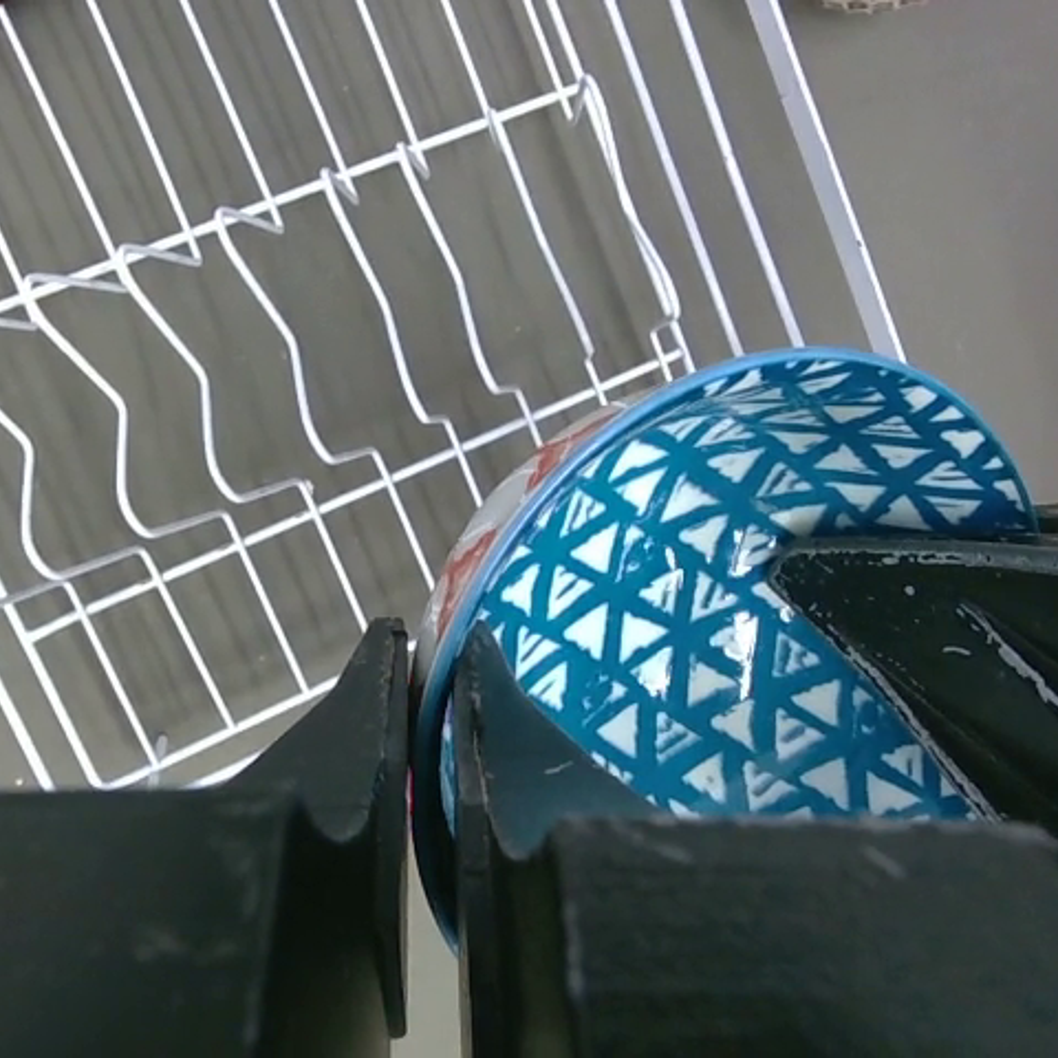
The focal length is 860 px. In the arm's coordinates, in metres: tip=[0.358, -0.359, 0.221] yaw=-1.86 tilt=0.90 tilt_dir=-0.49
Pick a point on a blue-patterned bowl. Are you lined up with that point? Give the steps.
Blue-patterned bowl: at (627, 600)
Going straight down, the gripper lands at: (435, 641)
Offset right in the picture ≈ 0.043 m
Offset up in the picture ≈ 0.005 m
Picture right, in the arm's axes = (cos(yaw), sin(yaw)) = (cos(-1.86), sin(-1.86)) = (-0.285, -0.958)
Picture up, in the arm's axes = (-sin(yaw), cos(yaw)) = (0.958, -0.285)
Move = offset right * picture right + offset up * picture up = 0.043 * (-0.285, -0.958) + 0.005 * (0.958, -0.285) = (-0.007, -0.043) m
Goal = tip + move = (0.358, -0.359) + (-0.007, -0.043) = (0.351, -0.402) m
Distance to move = sqrt((-0.007)^2 + (-0.043)^2) = 0.044 m
Lined up (within 0.02 m)? 0.044 >= 0.02, so no
